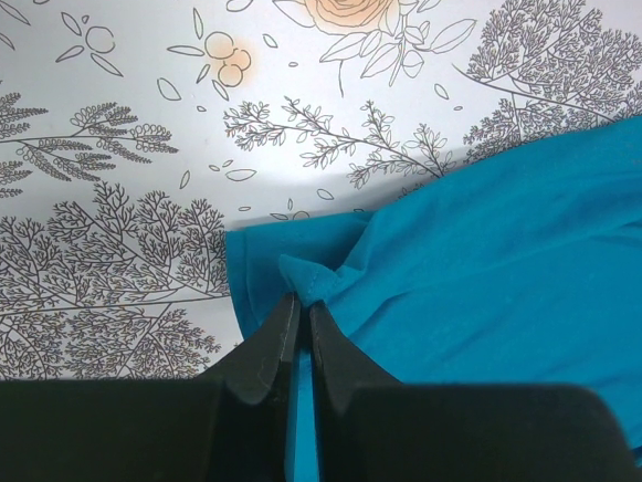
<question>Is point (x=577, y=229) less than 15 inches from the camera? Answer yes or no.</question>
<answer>yes</answer>
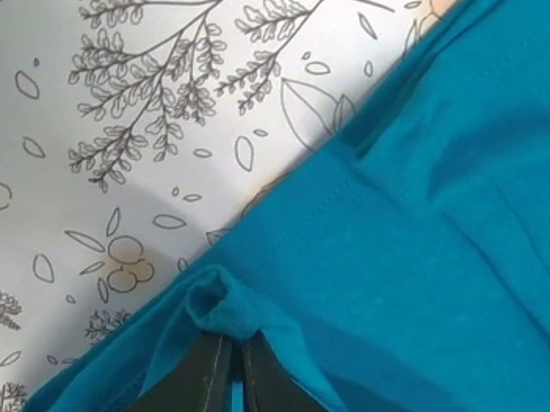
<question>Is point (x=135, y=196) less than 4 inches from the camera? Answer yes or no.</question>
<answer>no</answer>
